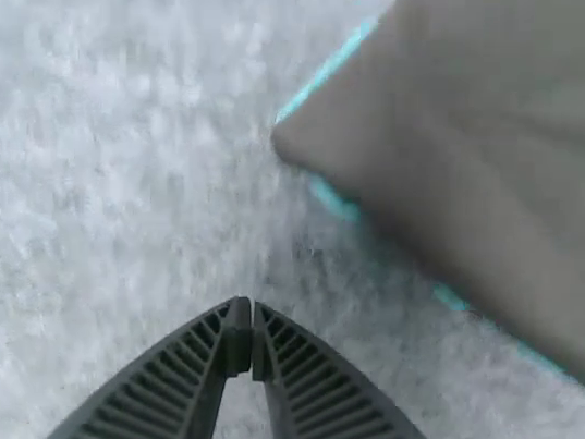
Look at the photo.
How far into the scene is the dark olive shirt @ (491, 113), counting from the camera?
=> 0.123 metres.
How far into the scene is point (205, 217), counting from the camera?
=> 0.178 metres.
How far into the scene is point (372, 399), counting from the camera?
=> 0.093 metres.
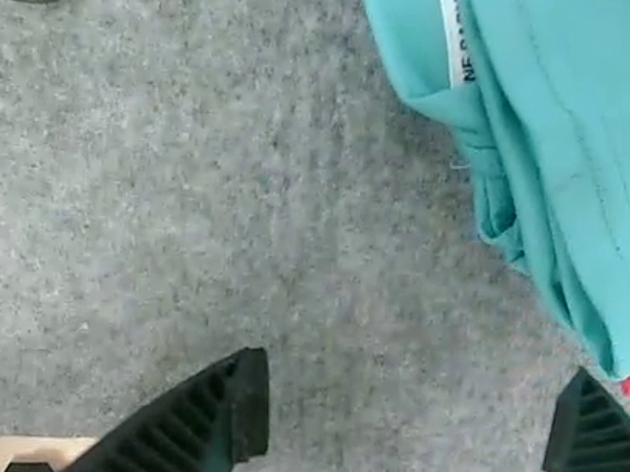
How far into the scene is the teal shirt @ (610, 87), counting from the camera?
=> 0.163 metres.
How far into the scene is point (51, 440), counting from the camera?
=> 0.242 metres.
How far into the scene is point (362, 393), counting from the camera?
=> 0.244 metres.
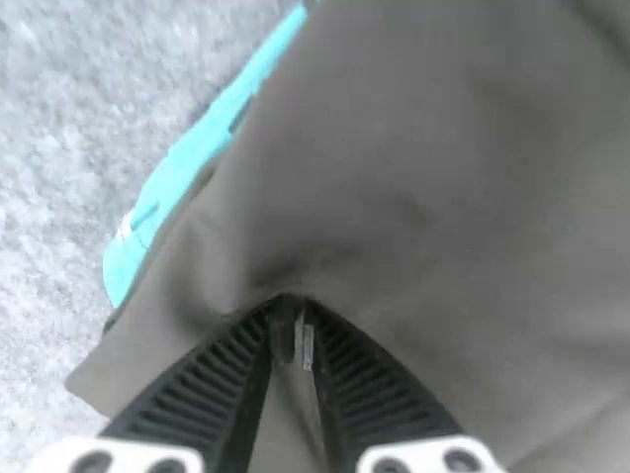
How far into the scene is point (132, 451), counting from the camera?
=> 0.074 metres.
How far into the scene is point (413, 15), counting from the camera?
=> 0.123 metres.
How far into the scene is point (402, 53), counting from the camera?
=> 0.126 metres.
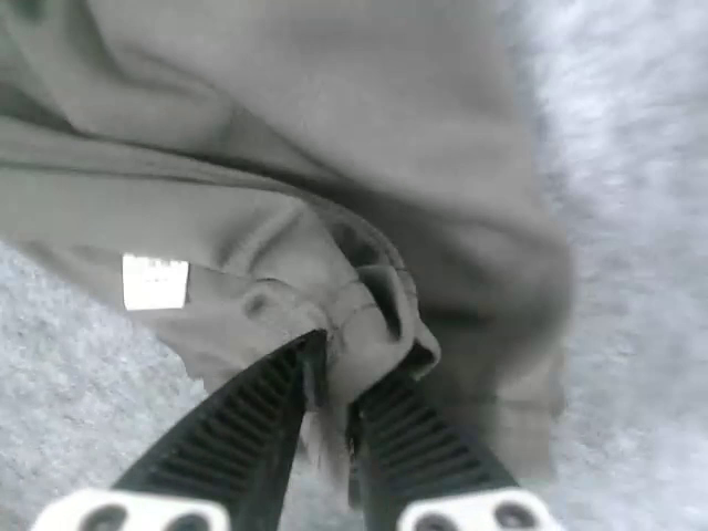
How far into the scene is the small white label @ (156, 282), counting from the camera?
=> 0.154 metres.
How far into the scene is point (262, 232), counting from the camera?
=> 0.144 metres.
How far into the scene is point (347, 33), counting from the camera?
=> 0.125 metres.
